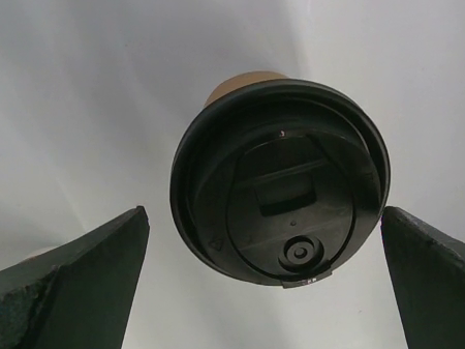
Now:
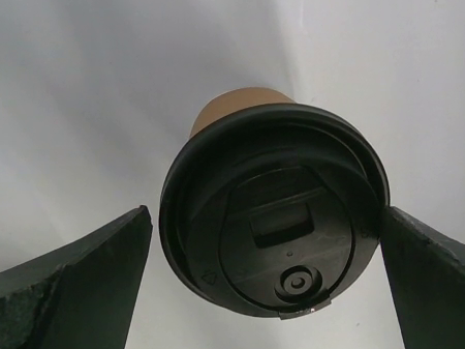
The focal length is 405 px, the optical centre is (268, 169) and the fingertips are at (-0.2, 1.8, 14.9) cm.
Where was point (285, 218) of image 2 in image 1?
[289, 188]
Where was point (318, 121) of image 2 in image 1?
[322, 96]
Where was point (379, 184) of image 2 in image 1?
[380, 159]
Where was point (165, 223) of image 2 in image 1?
[176, 191]
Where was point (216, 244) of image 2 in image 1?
[223, 211]
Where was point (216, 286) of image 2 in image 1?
[222, 252]
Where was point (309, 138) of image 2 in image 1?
[313, 112]
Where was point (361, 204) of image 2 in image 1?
[362, 178]
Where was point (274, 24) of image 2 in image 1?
[283, 9]
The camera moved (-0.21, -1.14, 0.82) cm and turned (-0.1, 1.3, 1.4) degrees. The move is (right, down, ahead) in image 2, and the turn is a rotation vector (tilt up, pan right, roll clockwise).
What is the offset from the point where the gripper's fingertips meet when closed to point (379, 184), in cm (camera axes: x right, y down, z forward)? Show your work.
In image 1: (380, 159)
Lens distortion: small
Without the rotation = (380, 159) rotated by (0.1, -1.3, -1.4) degrees = (370, 156)
Shift in y = 156 − 184 = -28 px
Pixels from centre = 156 − 169 = -13 px
Depth = (focal length × move down − pixels from centre × move ahead) / shift = (405 × (-1.14) − (-13) × 0.82) / (-28) = (-461.7 − (-10.66)) / (-28) = -451.04 / (-28) = 16.1 cm
Right of the camera = (x − centre x) × depth / focal length = (379 − 268) × 16.1 / 405 = 4.4 cm
Down from the camera = (y − centre y) × depth / focal length = (184 − 169) × 16.1 / 405 = 0.6 cm
Offset = (right, down, depth) − fingertips = (4.4, 0.6, 16.1) − (-0.2, 1.8, 14.9) = (4.6, -1.2, 1.2) cm
Between the fingers? no
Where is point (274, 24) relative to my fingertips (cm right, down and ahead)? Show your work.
In image 1: (283, 9)
Lens distortion: small
Without the rotation = (283, 9) rotated by (0.1, -1.3, -1.4) degrees = (270, 8)
Shift in y = 8 − 24 = -16 px
Pixels from centre = 8 − 169 = -161 px
Depth = (focal length × move down − pixels from centre × move ahead) / shift = (405 × (-1.14) − (-161) × 0.82) / (-16) = (-461.7 − (-132.02)) / (-16) = -329.68 / (-16) = 20.6 cm
Right of the camera = (x − centre x) × depth / focal length = (274 − 268) × 20.6 / 405 = 0.3 cm
Down from the camera = (y − centre y) × depth / focal length = (24 − 169) × 20.6 / 405 = -7.4 cm
Offset = (right, down, depth) − fingertips = (0.3, -7.4, 20.6) − (-0.2, 1.8, 14.9) = (0.5, -9.2, 5.7) cm
Between the fingers? no
